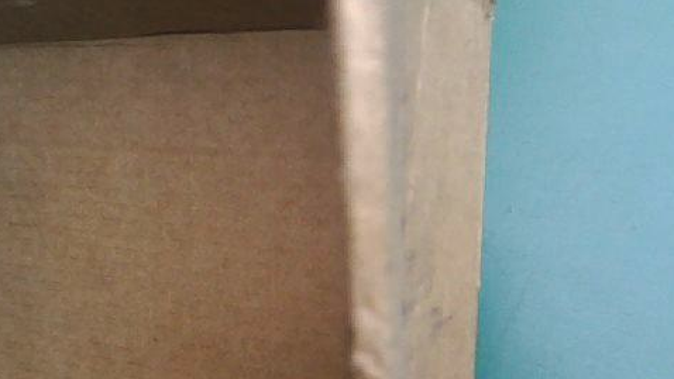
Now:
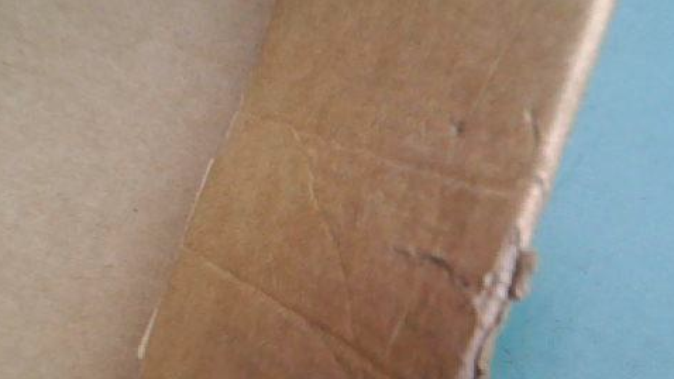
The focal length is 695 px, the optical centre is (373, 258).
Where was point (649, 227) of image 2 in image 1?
[605, 333]
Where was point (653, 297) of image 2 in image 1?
out of view
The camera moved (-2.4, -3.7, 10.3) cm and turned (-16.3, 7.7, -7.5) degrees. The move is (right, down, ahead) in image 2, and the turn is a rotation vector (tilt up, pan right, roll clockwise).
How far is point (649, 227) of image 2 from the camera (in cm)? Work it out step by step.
In image 1: (605, 333)
Lens distortion: small
With the camera's turn undone = (605, 333) rotated by (16.3, -7.7, 7.5) degrees = (507, 158)
Parallax in x = 507 - 649 = -142 px
Pixels from centre = 507 - 373 = 134 px
Depth = (focal length · move right - pixels from centre · move ahead) / parallax = (695 · (-2.4) - 134 · 10.3) / (-142) = (-1668 - 1380.2) / (-142) = -3048.2 / (-142) = 21.5 cm
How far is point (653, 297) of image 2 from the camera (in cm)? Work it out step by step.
In image 1: out of view, so can't triangulate
Depth by eye ≈ 21.7 cm
